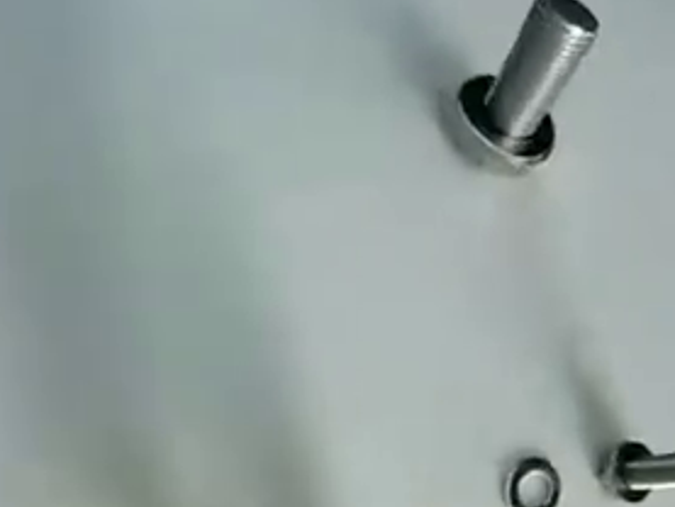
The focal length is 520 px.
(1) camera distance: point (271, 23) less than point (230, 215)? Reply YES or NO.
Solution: NO
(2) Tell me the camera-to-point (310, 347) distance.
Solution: 13.8 centimeters
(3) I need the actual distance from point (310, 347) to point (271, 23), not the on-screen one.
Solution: 12.8 centimeters
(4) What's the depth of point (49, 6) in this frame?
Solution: 18.6 centimeters
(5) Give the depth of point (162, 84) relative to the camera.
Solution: 17.0 centimeters
